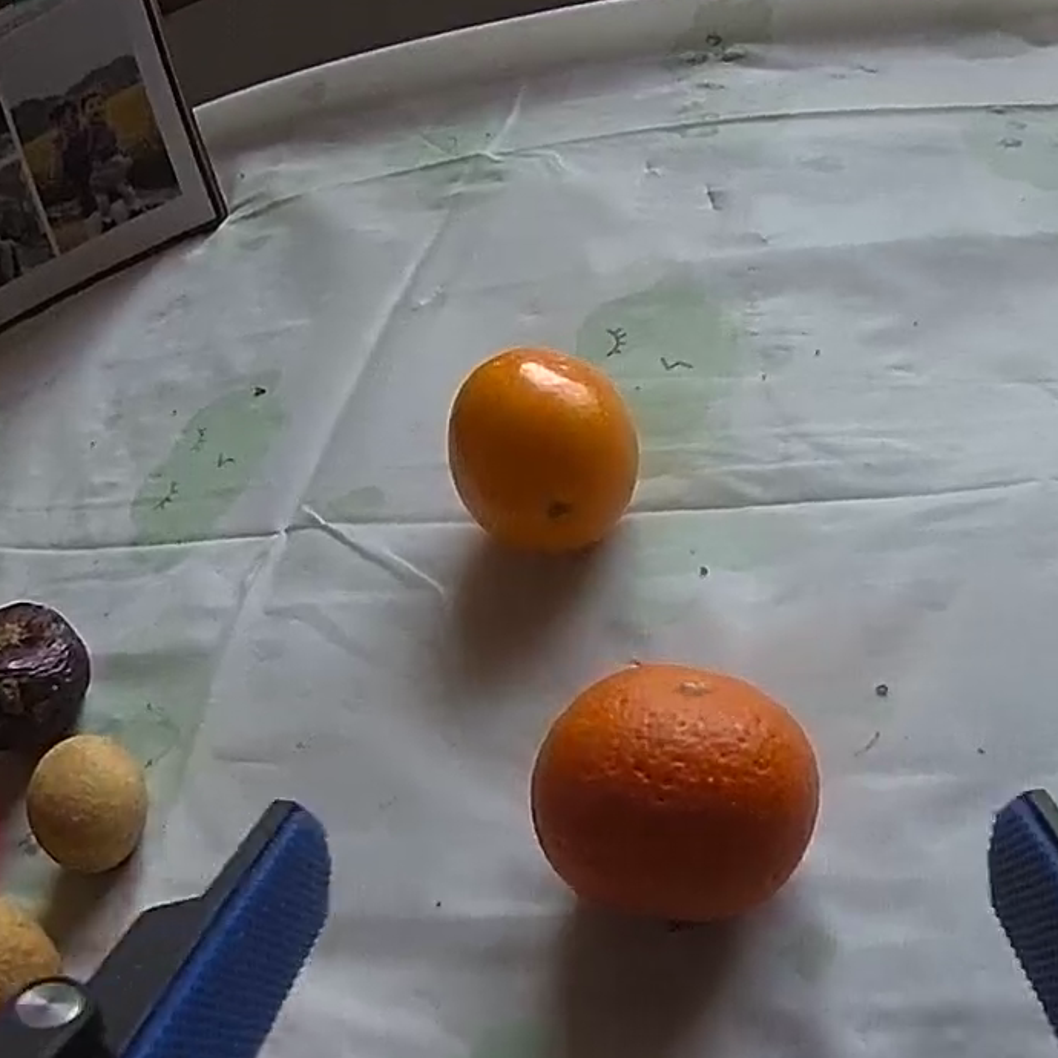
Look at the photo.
Of the small brown fruit @ (92, 787) and the orange @ (670, 781), the narrower object in reality is the small brown fruit.
If the orange @ (670, 781) were picked up and set down at the small brown fruit @ (92, 787), it would have traveled across the image to the left.
